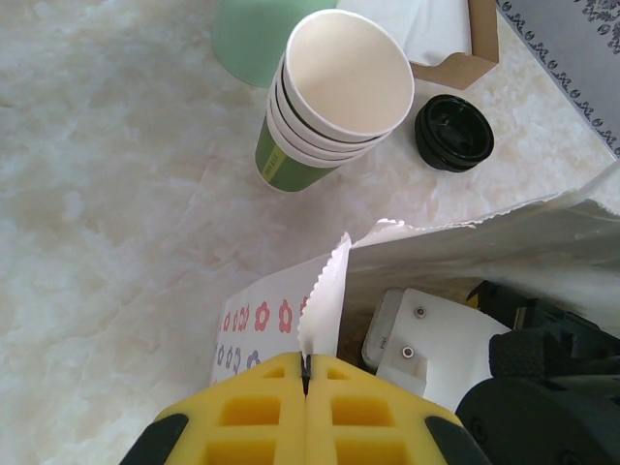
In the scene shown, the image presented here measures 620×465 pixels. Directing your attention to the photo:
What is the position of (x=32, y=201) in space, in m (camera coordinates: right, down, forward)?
(-0.219, -0.028, 0.305)

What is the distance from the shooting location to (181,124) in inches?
14.10

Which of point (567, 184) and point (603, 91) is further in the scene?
point (603, 91)

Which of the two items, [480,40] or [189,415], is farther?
[480,40]

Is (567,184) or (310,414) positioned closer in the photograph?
(310,414)

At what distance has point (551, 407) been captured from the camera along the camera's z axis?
0.258 feet

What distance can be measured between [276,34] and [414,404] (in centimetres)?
32.5

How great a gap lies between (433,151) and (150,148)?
0.951ft

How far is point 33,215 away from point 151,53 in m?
0.184

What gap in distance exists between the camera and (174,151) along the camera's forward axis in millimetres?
351

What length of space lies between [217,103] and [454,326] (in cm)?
30.4

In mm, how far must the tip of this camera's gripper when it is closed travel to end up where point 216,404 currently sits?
31

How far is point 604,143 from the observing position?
549 mm

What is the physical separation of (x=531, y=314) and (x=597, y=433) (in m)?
0.128

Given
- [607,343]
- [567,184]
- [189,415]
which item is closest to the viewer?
[189,415]

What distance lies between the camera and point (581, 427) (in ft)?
0.240

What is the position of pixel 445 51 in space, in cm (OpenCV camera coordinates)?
(17.2, -22.3, 45.9)

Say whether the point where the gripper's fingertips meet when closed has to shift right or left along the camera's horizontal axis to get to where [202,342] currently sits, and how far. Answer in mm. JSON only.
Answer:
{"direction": "left", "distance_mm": 86}

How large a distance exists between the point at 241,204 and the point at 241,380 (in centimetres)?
29.2

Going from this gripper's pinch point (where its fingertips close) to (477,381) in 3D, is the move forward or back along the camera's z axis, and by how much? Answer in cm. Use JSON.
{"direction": "forward", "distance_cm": 7.5}

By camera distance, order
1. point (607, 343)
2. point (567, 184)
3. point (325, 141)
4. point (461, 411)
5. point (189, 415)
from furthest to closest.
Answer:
point (567, 184), point (325, 141), point (607, 343), point (461, 411), point (189, 415)

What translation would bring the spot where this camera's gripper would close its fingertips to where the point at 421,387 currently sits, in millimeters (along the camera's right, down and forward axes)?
(52, 33, 76)

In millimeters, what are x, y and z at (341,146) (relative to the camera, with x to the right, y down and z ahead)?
(25, -58, 248)

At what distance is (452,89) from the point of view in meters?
0.476

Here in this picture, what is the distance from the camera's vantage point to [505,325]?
0.199 m

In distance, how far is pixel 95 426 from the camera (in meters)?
0.286

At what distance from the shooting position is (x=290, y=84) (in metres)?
0.222
